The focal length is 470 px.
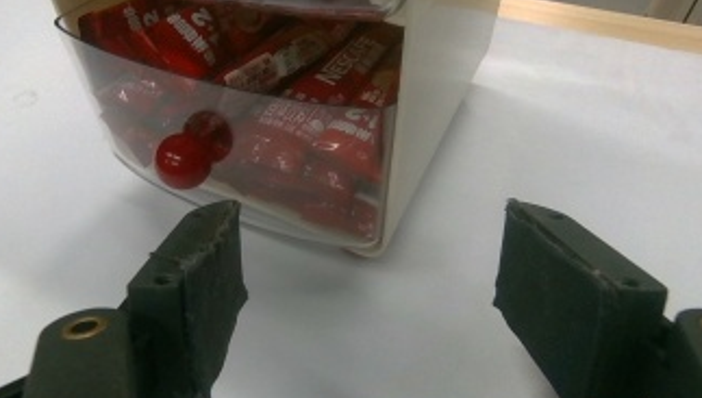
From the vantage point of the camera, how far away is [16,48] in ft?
0.974

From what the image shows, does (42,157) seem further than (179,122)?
Yes

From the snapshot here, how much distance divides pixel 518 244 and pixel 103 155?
0.680 feet

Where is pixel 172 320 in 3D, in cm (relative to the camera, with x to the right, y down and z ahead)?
(-2.6, 1.8, 6.7)

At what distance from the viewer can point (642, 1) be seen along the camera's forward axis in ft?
5.055

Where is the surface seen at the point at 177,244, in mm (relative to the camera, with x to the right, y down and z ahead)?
(-29, 8, 77)

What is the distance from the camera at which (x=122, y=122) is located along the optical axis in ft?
0.568

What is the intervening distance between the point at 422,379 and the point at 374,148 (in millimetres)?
78

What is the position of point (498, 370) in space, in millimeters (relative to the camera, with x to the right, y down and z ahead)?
(49, 57, 159)

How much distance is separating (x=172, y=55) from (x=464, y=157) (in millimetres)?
140

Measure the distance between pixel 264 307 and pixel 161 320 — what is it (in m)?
0.107

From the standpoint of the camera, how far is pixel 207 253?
7.6cm

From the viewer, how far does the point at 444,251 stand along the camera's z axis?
19.2 centimetres

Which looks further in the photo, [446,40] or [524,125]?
[524,125]

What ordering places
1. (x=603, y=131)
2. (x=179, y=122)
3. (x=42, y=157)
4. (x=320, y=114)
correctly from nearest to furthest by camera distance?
(x=320, y=114)
(x=179, y=122)
(x=42, y=157)
(x=603, y=131)

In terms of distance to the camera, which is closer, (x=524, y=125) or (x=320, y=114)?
(x=320, y=114)

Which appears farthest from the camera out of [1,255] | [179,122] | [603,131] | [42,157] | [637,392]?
[603,131]

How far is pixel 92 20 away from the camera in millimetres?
157

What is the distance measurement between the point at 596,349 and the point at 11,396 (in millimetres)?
82

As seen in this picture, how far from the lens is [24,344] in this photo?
0.520 ft

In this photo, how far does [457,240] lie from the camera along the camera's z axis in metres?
0.196

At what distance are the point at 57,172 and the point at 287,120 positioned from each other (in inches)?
5.63

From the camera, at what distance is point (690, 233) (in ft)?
0.664
